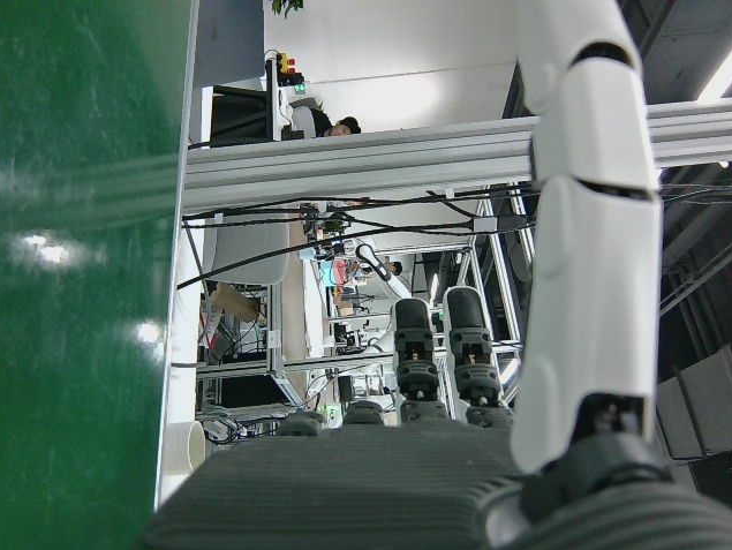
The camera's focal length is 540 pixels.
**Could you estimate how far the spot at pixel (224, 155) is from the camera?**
around 53.7 centimetres

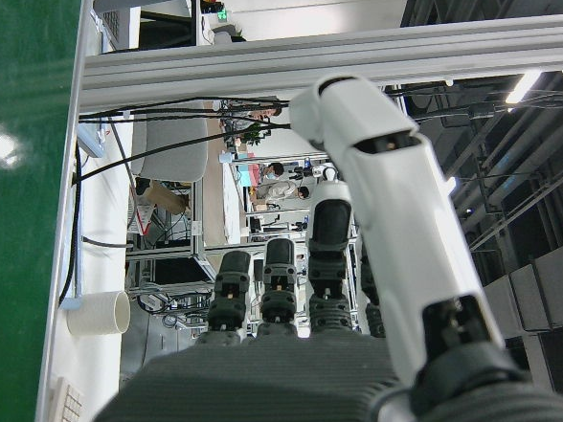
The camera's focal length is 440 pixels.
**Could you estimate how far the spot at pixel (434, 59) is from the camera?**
around 50.5 centimetres

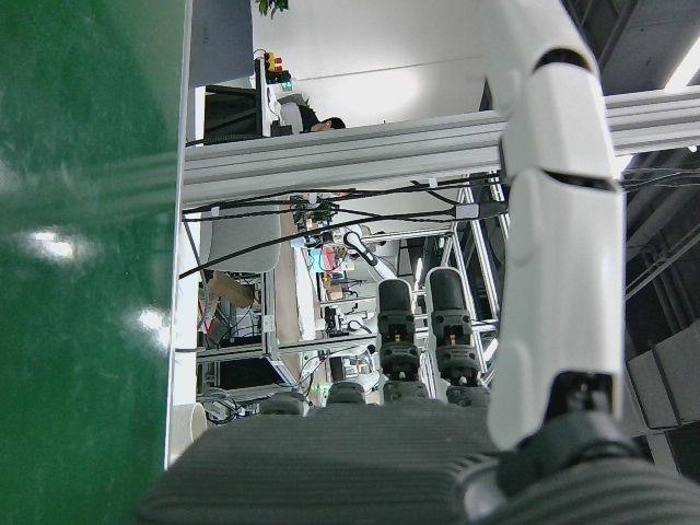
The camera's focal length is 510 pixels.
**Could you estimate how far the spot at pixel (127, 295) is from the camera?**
around 25.7 centimetres

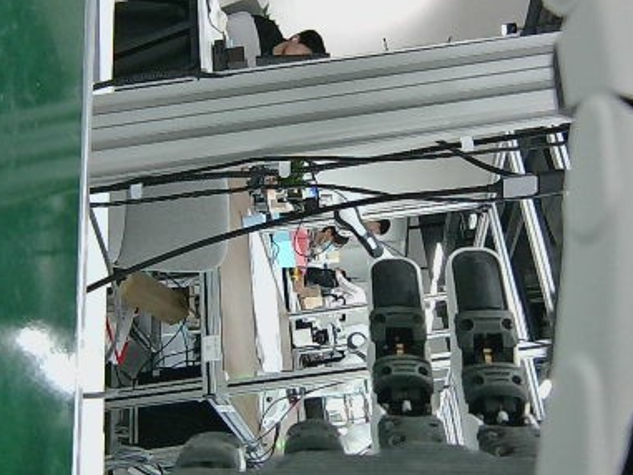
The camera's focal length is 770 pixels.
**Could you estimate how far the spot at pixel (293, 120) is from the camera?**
around 53.0 centimetres

